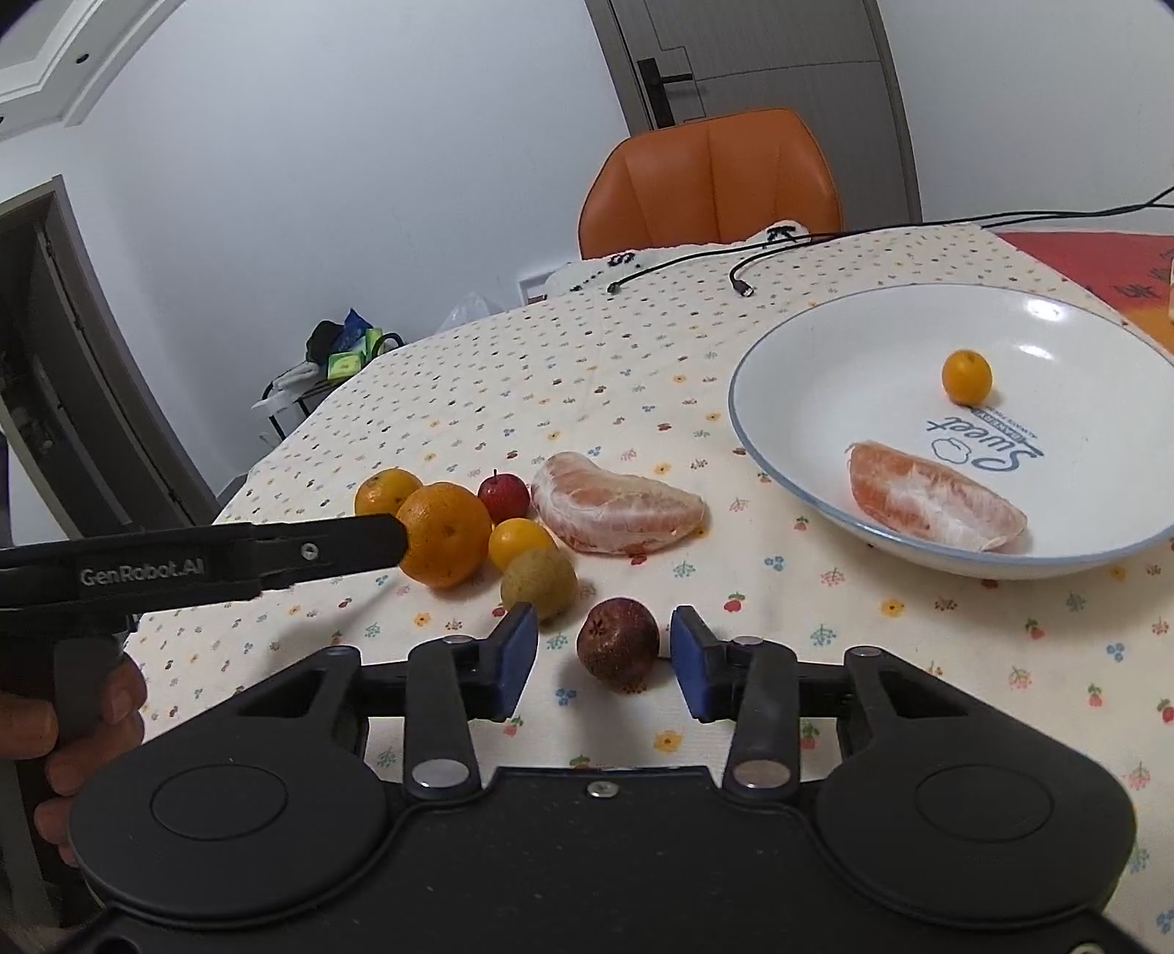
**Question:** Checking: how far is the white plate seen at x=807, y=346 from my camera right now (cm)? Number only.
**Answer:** 24.4

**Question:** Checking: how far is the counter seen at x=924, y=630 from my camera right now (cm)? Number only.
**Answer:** 14.1

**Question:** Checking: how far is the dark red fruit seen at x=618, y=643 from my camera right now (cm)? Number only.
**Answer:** 15.2

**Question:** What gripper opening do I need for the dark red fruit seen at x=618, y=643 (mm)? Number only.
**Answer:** 25

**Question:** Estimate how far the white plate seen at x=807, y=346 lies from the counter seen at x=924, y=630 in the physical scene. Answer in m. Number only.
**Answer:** 0.151

